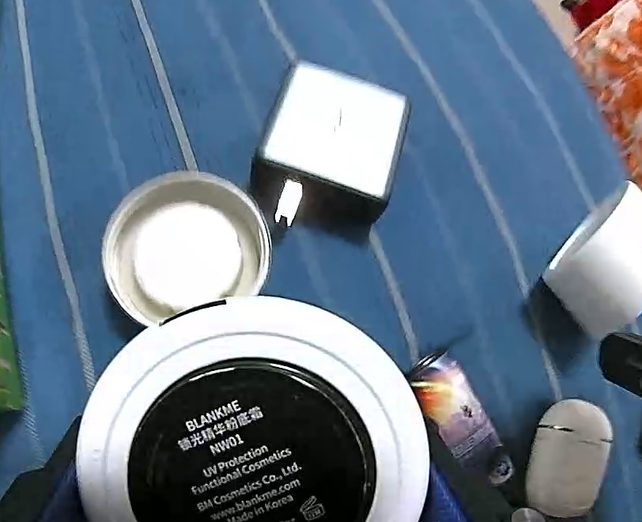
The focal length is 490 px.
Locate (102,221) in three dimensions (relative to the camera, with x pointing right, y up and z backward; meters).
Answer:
(-0.097, 0.019, -0.200)

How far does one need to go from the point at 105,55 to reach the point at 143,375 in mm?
206

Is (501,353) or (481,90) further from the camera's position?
(481,90)

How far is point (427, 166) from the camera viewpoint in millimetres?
237

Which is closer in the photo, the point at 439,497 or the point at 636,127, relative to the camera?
the point at 439,497

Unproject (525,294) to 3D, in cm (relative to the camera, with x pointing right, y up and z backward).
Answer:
(10.4, -1.5, -22.9)

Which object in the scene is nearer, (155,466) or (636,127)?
(155,466)

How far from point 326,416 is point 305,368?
0.010m

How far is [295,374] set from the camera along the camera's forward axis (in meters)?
0.090

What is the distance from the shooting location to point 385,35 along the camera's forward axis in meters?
0.256

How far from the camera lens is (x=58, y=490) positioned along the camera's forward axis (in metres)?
0.074

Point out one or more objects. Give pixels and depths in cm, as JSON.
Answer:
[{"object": "white charger plug", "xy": [330, 150], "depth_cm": 19.7}, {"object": "white jar", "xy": [614, 261], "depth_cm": 17.5}, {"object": "counter", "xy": [168, 16], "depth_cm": 23.6}, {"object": "small printed tube", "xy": [460, 419], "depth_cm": 20.0}, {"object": "open round tin lid", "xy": [187, 249], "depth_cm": 18.8}, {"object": "white oval case", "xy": [568, 455], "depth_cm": 19.5}]

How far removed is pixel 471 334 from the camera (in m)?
0.219

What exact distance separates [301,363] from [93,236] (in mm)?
148

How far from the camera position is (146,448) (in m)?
0.082

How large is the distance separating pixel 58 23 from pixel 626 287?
316 millimetres

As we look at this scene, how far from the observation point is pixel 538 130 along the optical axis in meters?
0.258

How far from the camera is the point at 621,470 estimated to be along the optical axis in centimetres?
21.7
